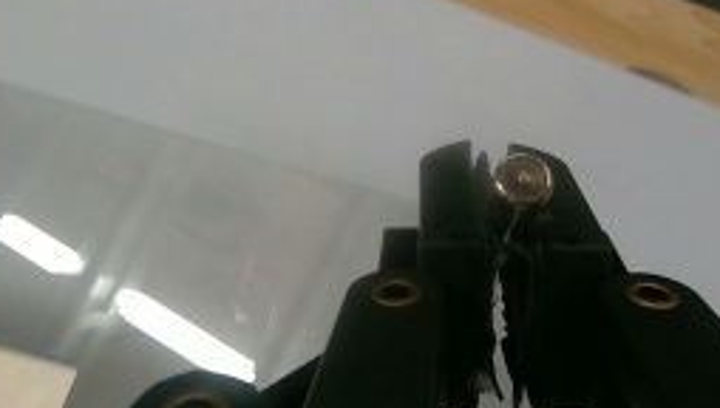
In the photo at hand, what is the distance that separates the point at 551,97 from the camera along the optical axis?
243 millimetres

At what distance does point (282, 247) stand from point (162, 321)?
42 mm

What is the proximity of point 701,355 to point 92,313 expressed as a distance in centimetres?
18.5

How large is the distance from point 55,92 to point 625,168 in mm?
225

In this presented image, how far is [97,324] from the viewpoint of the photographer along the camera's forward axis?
20.0 centimetres

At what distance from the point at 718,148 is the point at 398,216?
12.8cm

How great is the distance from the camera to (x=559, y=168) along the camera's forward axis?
3.68 inches

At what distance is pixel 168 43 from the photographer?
0.887 feet

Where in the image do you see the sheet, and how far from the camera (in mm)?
(182,213), 221 mm

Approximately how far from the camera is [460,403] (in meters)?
0.083

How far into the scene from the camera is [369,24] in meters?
0.273

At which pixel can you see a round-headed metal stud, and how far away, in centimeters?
(520, 177), 8.8 centimeters

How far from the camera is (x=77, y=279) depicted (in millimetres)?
209

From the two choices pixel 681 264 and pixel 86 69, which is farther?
pixel 86 69

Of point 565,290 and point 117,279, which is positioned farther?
point 117,279

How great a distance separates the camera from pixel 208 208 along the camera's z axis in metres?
0.222

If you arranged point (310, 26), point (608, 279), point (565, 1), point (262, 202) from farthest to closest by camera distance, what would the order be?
point (565, 1)
point (310, 26)
point (262, 202)
point (608, 279)

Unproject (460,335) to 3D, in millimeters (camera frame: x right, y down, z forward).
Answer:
(13, 17, 81)

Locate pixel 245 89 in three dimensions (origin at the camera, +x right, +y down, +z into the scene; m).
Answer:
(-0.046, -0.047, 0.254)
